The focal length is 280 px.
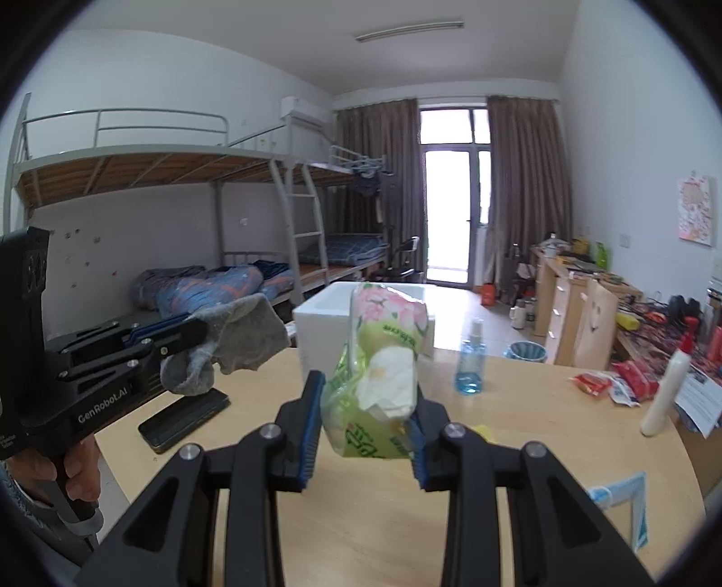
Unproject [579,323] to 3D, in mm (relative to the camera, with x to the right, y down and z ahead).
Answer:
(1281, 90, 1259)

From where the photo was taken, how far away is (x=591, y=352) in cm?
75.1

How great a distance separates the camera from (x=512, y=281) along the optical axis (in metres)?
2.819

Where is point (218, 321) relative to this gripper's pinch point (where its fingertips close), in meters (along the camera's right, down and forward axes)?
(-0.101, -0.027, 0.046)

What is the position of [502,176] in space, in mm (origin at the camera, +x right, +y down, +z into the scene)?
(1756, -1625, 2842)

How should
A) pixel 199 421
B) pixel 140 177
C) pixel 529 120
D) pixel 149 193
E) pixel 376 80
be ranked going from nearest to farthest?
1. pixel 199 421
2. pixel 140 177
3. pixel 149 193
4. pixel 529 120
5. pixel 376 80

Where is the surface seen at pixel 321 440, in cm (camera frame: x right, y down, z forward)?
(-5.2, 17.5, 33.4)

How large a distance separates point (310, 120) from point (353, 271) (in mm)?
2151

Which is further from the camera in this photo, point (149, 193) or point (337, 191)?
point (337, 191)

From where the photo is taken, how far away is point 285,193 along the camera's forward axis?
68.37 inches

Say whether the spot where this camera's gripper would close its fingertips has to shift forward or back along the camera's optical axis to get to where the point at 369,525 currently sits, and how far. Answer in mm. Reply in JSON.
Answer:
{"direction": "forward", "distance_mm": 84}

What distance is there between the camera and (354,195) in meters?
3.857

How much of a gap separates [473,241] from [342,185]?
2.050m

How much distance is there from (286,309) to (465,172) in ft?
9.434

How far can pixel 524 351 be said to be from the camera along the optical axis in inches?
59.67

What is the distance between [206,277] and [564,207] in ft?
12.559

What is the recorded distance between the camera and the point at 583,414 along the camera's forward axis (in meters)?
0.317

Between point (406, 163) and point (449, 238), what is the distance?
1.185 m

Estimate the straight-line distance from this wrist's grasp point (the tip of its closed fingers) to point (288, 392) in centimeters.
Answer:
34.7

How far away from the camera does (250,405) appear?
0.401 m

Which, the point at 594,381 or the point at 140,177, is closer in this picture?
the point at 594,381

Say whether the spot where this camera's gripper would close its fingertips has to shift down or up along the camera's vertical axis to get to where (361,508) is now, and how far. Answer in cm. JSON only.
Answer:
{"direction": "down", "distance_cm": 17.3}

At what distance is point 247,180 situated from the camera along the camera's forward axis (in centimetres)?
247.4

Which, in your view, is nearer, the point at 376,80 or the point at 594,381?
the point at 594,381

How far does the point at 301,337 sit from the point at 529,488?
0.317 m

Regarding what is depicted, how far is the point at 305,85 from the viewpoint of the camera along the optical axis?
115.66 inches

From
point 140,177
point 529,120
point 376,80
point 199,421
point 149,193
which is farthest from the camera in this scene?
point 376,80
